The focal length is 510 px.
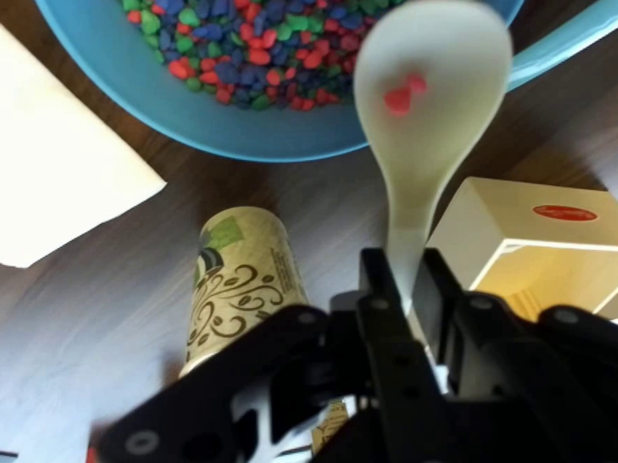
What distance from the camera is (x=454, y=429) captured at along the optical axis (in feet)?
0.262

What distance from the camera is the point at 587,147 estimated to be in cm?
35.6

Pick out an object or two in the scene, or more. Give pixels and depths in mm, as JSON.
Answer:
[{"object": "white spoon", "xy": [427, 132], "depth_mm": 149}, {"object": "blue bowl", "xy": [246, 132], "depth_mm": 223}]

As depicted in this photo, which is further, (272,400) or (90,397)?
(90,397)

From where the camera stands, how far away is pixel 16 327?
38.5 centimetres

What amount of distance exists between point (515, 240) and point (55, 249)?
296mm

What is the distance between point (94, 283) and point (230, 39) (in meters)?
0.230

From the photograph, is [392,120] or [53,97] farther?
[53,97]

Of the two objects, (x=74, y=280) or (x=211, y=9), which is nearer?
(x=211, y=9)

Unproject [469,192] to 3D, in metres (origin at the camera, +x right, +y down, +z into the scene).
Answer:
(0.110, -0.027, 0.350)

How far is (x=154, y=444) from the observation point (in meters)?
0.082

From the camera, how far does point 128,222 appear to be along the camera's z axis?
331 millimetres

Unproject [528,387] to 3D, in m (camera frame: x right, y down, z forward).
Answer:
(0.039, 0.028, 0.090)

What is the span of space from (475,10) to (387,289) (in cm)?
7.5

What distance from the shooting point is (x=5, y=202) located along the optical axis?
302 millimetres

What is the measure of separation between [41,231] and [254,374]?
0.275 m

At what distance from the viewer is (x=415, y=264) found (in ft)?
0.550

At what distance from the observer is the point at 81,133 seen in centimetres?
27.9
